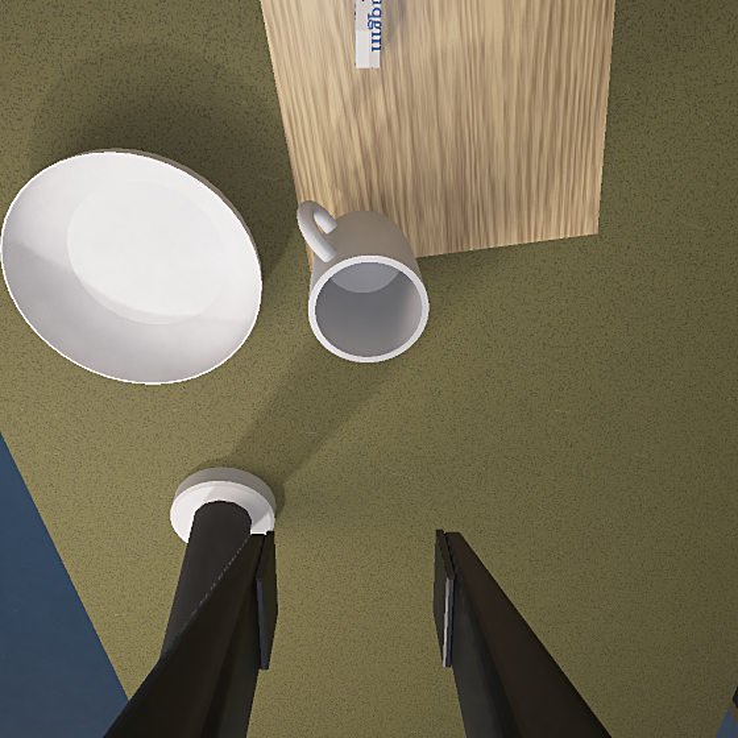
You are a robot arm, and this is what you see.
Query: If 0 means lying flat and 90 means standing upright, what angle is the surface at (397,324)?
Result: 89°.
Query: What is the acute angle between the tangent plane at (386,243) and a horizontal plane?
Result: 89°.
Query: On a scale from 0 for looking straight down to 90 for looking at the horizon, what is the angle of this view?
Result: 33°.
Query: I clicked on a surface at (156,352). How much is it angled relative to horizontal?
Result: 44°.
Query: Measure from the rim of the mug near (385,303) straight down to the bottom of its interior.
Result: 0.082 m.
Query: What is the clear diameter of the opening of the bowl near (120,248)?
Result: 0.158 m.
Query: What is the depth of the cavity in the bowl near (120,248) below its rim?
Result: 0.037 m.
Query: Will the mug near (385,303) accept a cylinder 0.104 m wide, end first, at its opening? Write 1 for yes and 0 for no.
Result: 0
